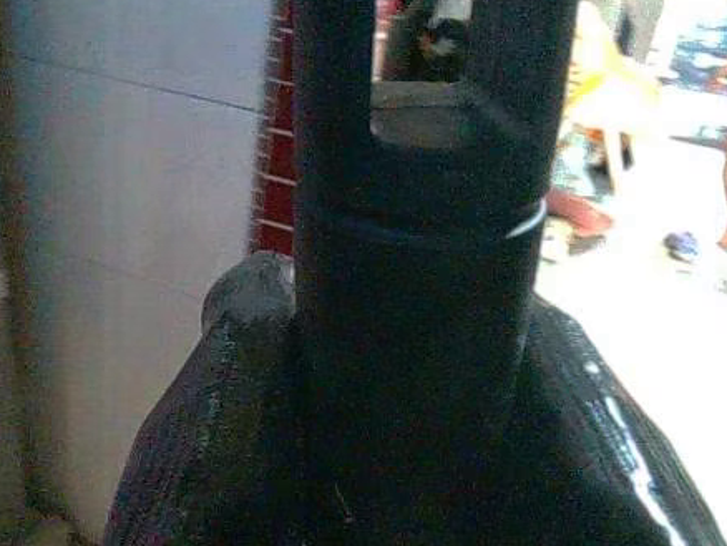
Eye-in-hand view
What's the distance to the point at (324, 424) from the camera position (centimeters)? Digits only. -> 6.9
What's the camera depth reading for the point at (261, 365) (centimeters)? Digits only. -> 6.6
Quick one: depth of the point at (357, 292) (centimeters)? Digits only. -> 6.1
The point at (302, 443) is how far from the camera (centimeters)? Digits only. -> 6.9
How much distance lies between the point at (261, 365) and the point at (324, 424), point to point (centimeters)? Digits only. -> 0.9
